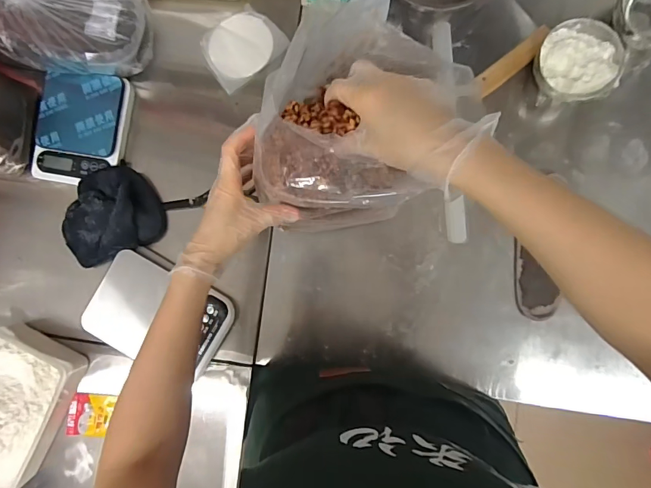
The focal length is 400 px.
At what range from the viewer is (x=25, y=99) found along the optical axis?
0.571 m

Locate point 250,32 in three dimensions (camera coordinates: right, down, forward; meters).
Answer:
(-0.117, -0.327, 0.614)

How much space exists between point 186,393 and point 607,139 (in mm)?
687

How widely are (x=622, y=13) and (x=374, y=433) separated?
2.223 feet

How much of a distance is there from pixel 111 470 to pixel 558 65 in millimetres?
733

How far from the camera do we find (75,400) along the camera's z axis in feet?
1.918

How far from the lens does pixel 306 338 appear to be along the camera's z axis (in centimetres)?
62.4

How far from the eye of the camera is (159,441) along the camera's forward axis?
1.176ft

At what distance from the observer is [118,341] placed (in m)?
0.565

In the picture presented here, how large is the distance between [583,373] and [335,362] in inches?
14.18

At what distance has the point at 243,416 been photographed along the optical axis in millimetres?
606

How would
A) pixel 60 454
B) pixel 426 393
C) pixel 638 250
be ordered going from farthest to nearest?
pixel 60 454, pixel 426 393, pixel 638 250

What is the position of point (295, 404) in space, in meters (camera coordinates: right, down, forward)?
(-0.036, 0.184, 0.461)

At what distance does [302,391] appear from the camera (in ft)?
1.575

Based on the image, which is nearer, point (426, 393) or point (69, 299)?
point (426, 393)

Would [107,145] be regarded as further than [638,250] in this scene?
Yes

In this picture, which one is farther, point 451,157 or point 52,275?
point 52,275

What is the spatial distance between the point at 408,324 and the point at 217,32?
0.537 metres

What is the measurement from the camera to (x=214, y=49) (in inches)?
24.11

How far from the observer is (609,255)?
28.8cm

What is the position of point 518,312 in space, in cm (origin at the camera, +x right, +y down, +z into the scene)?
(28.1, 10.2, 62.9)

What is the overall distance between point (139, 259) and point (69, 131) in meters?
0.222

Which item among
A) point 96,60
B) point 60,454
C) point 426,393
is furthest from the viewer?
point 60,454
